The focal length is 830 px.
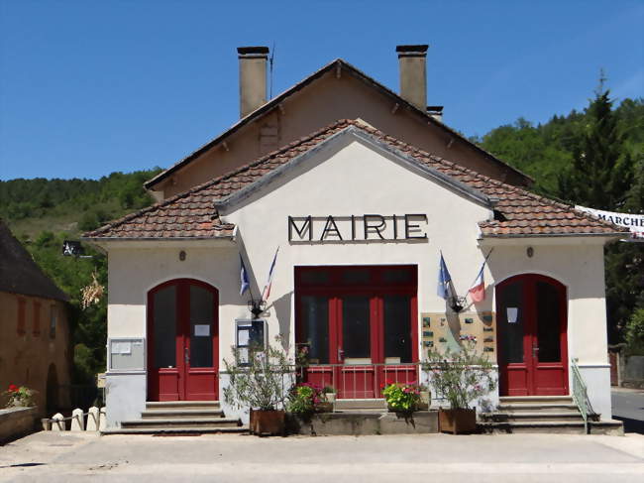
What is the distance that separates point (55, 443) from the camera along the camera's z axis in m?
15.8

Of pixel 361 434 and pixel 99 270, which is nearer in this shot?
pixel 361 434

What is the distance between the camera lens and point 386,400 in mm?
16438

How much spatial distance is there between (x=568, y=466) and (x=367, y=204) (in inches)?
281

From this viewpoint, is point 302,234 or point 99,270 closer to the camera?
point 302,234

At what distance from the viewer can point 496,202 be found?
17.5 metres

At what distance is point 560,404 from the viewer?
56.6ft

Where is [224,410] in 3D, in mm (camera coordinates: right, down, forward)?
(-2024, 3493, 17203)

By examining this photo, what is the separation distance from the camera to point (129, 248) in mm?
17562

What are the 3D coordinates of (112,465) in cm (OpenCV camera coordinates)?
(-331, 354, 1312)

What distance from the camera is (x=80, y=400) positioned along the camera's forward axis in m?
38.2

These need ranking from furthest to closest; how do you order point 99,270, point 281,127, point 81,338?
point 99,270, point 81,338, point 281,127

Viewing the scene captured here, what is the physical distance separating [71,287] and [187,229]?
32568mm

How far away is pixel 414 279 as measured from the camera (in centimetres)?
1795

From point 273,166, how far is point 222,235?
8.51ft

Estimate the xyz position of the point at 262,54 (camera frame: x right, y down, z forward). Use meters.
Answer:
(-1.86, -5.82, 25.80)

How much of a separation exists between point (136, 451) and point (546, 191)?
41522 millimetres

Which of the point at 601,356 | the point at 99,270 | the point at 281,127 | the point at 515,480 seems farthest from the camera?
the point at 99,270

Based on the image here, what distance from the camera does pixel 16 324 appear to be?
30312 mm

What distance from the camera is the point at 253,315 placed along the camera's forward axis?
17406 mm

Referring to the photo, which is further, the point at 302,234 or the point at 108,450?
the point at 302,234

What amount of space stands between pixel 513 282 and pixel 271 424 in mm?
6011

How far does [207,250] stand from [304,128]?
7501mm
